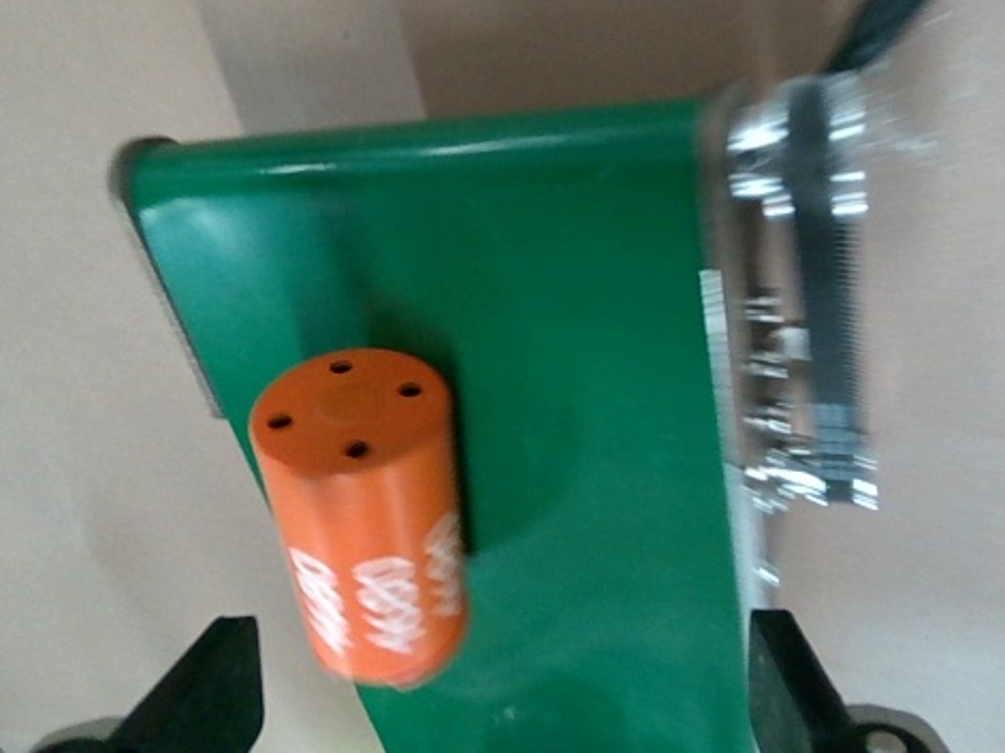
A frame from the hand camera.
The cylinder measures 4.3 cm across.
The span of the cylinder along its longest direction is 8.5 cm.
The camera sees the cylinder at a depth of 18.2 cm.
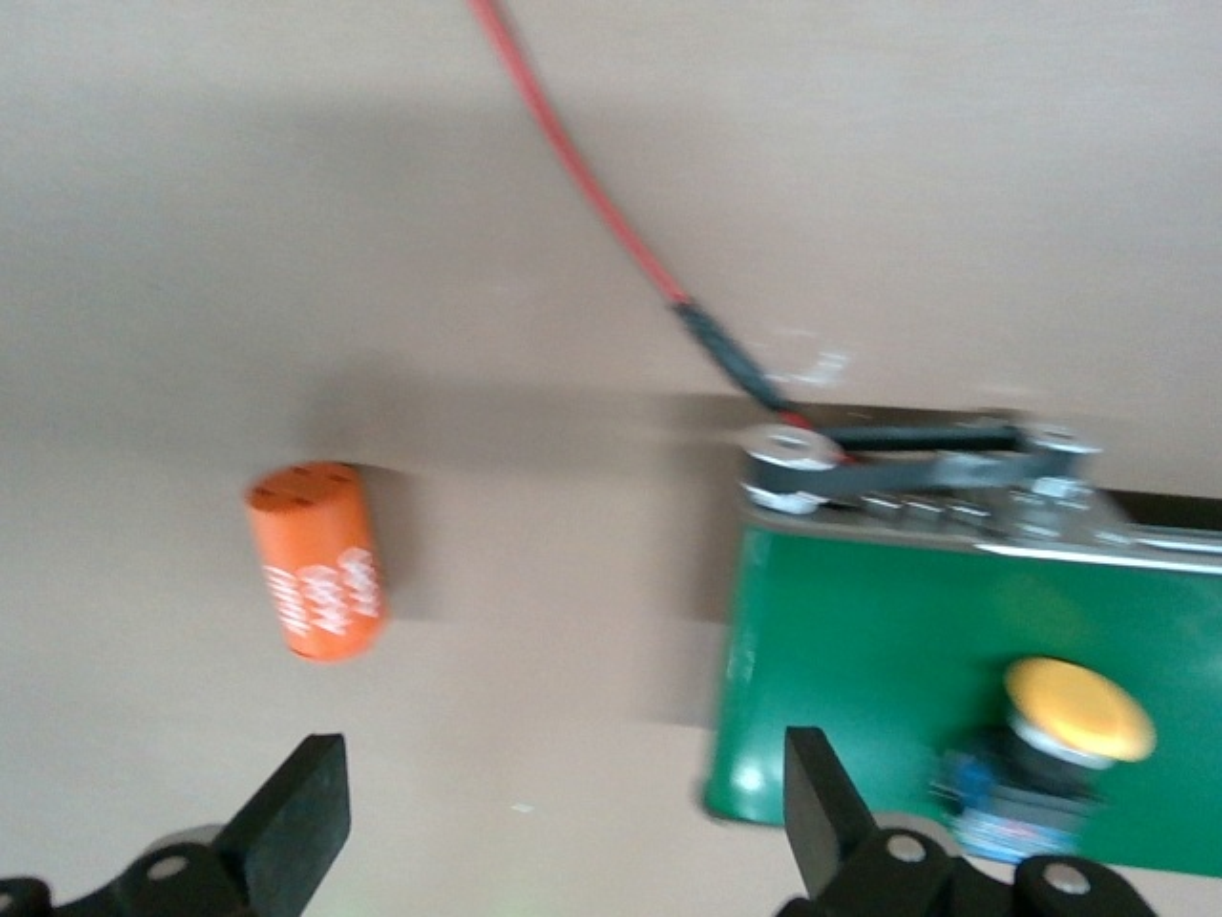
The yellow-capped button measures 2.9 cm across.
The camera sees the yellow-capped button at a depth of 25.3 cm.
